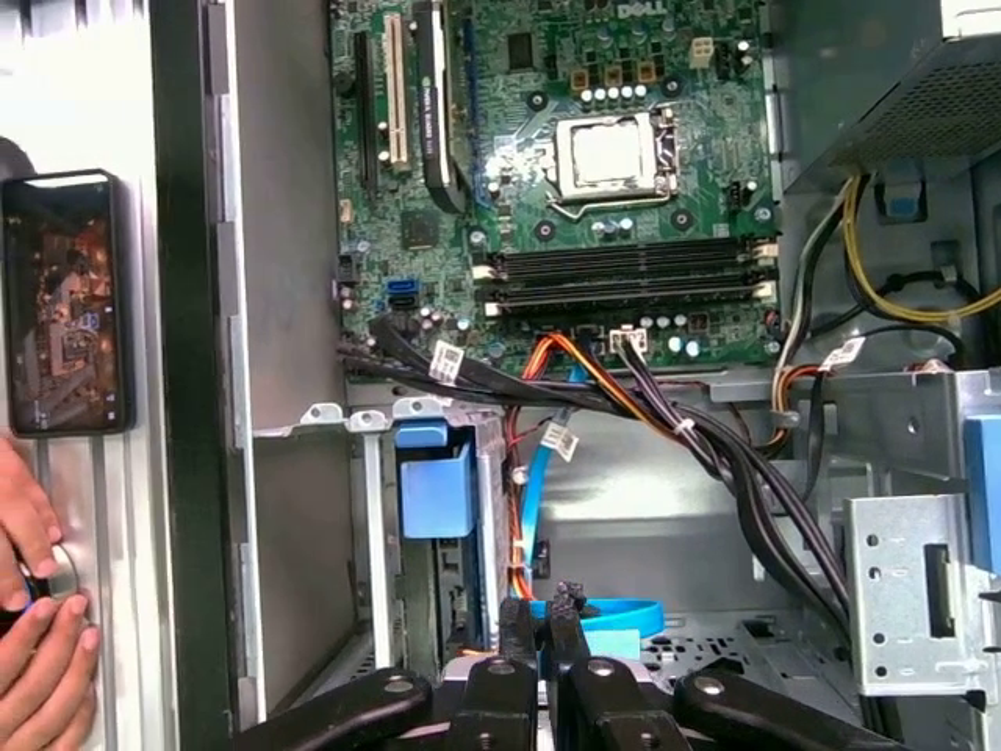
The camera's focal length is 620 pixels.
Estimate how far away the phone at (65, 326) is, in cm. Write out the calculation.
True span ≈ 16.4 cm
Edges: (57, 175), (72, 434)
Span in the image = √((72 - 57)² + (434 - 175)²) = 259 px
Distance = focal length × true span / span in the image = 620 × 16.4 / 259 = 39.3 cm
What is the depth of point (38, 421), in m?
0.39
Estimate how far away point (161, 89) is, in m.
0.20
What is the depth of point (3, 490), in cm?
36.1
